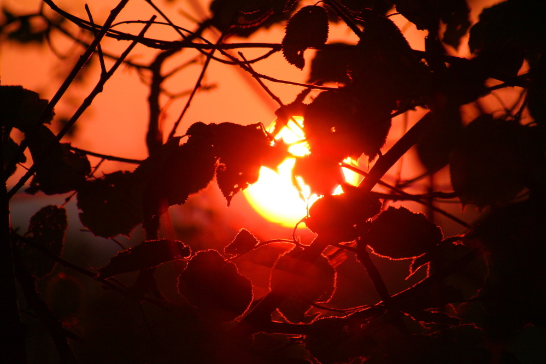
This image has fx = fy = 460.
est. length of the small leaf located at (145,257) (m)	0.059
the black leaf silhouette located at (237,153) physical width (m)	0.047
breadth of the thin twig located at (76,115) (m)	0.003
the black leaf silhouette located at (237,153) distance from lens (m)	0.276
